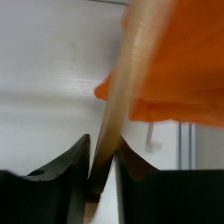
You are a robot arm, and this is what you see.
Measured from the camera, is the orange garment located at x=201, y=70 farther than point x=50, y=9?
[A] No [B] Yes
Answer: [A]
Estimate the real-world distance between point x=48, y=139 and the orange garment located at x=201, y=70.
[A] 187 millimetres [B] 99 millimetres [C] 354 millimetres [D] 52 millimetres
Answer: [C]
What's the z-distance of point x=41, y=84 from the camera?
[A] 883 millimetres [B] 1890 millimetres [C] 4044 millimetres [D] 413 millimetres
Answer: [D]
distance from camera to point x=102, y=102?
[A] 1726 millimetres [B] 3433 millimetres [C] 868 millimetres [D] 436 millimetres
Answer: [D]
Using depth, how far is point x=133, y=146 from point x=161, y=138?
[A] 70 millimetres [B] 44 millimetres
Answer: [A]
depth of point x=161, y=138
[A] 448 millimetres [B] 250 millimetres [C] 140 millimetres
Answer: [A]
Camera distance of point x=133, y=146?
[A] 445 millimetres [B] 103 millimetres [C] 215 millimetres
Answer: [A]
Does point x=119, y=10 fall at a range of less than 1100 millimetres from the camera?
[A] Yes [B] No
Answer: [A]
